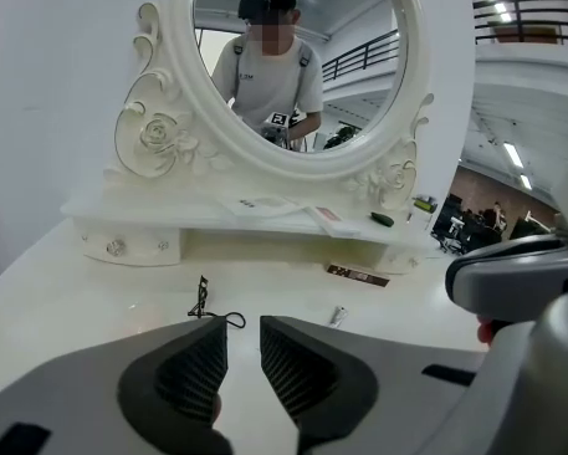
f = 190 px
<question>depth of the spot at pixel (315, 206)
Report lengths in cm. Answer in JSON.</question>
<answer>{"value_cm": 34.1}</answer>
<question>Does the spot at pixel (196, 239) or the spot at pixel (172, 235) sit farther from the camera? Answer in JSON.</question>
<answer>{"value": "spot at pixel (196, 239)"}</answer>
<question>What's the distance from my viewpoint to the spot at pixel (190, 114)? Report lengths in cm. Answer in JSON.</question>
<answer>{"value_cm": 25.2}</answer>
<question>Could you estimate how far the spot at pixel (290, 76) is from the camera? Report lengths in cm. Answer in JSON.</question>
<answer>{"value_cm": 71.3}</answer>
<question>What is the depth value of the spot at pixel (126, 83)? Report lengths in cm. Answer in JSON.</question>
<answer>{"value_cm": 19.0}</answer>
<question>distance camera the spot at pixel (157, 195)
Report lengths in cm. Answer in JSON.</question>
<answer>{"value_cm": 26.0}</answer>
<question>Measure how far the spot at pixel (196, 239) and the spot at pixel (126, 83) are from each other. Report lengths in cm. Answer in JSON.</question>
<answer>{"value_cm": 31.0}</answer>
